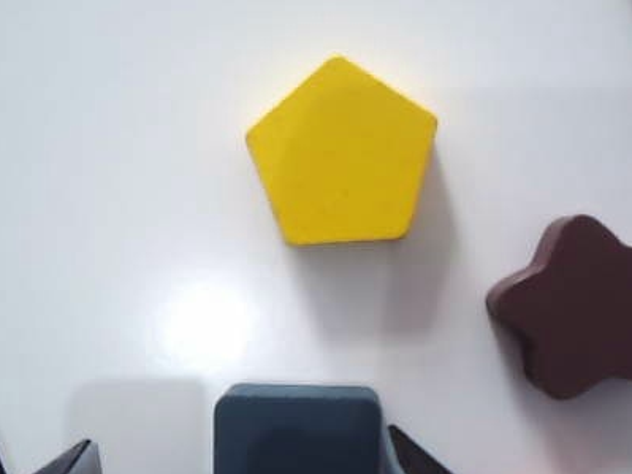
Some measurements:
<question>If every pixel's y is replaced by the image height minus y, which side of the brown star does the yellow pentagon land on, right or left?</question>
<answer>left</answer>
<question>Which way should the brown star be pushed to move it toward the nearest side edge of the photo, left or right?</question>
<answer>right</answer>
